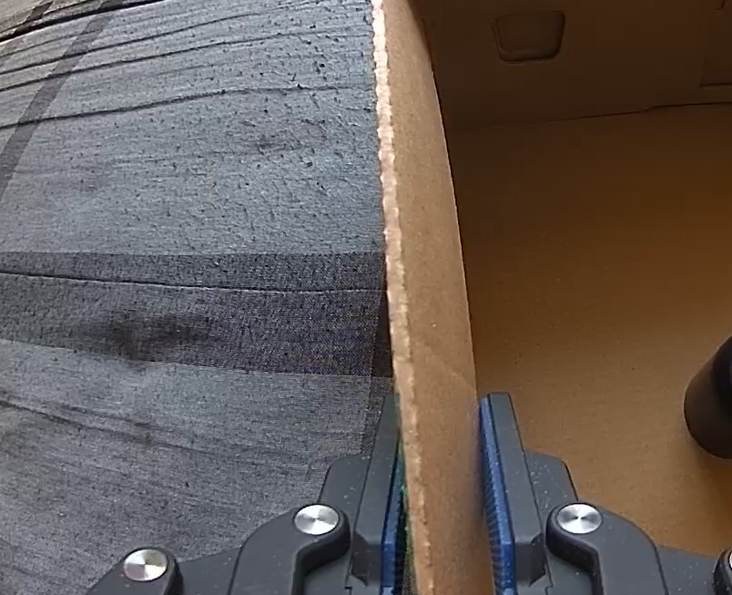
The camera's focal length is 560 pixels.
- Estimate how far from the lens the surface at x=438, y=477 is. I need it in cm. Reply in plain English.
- The surface at x=438, y=477 has a depth from the camera of 8.6 cm.
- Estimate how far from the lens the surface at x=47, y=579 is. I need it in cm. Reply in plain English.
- The surface at x=47, y=579 has a depth from the camera of 18.8 cm.
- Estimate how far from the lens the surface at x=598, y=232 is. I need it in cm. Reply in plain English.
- The surface at x=598, y=232 has a depth from the camera of 20.9 cm.
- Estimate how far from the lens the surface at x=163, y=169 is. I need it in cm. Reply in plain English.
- The surface at x=163, y=169 has a depth from the camera of 28.3 cm.
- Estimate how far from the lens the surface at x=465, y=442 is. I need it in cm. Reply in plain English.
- The surface at x=465, y=442 has a depth from the camera of 10.7 cm.
